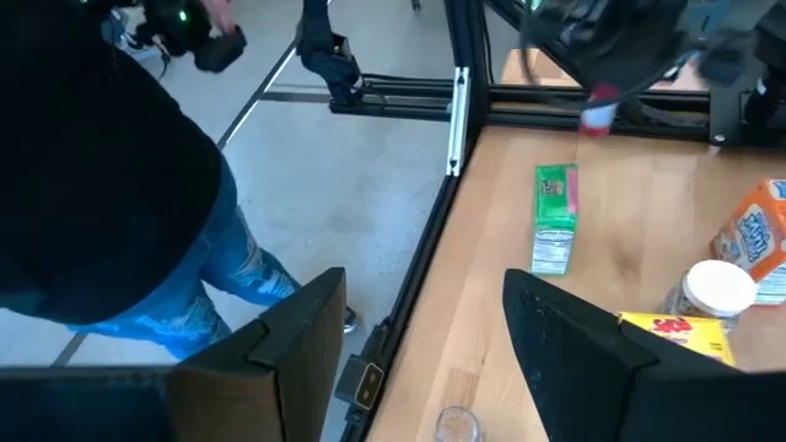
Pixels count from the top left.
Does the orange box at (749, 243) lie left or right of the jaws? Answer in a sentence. The lateral correction needed for the orange box at (749, 243) is to the right.
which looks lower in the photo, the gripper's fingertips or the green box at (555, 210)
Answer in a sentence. The gripper's fingertips are lower in the photo.
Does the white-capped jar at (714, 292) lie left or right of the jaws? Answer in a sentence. The lateral correction needed for the white-capped jar at (714, 292) is to the right.
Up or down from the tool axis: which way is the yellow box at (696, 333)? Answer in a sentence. To aim directly at the yellow box at (696, 333), the end effector must shift, in its own frame, down.
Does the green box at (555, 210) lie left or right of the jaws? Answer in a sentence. The lateral correction needed for the green box at (555, 210) is to the right.
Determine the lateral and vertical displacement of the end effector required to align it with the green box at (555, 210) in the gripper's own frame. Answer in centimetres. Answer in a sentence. In the gripper's frame, pointing the fingers straight at the green box at (555, 210) calls for a shift of 14.6 cm right and 7.0 cm down.
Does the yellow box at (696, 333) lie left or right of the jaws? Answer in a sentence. The lateral correction needed for the yellow box at (696, 333) is to the right.
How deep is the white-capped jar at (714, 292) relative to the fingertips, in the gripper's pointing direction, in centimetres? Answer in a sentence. To be level with the white-capped jar at (714, 292), the gripper must still advance 18.0 cm.
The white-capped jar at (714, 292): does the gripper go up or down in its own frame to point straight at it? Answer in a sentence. To aim directly at the white-capped jar at (714, 292), the end effector must shift, in its own frame, down.
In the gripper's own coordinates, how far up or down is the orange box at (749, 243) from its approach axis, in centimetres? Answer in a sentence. The TCP, moving up or down in the gripper's own frame to center on the orange box at (749, 243), needs to go 9.3 cm down.
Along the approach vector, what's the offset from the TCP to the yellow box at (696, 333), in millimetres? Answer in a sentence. The remaining forward travel before the fingers are even with the yellow box at (696, 333) is 145 mm.
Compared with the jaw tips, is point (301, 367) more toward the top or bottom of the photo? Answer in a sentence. Point (301, 367) is nearer the bottom of the photo than the jaw tips.
